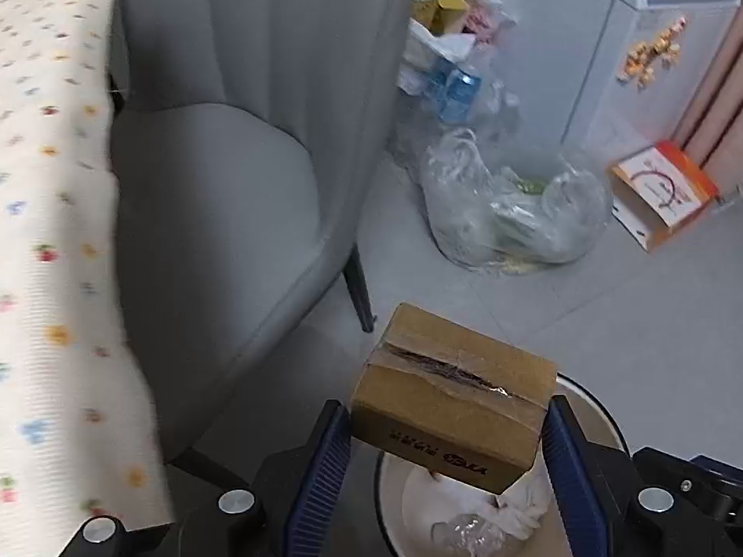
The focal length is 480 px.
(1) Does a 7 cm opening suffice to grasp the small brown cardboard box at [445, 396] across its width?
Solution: Yes.
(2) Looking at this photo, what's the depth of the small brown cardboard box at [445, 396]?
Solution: I'd estimate 11.0 cm.
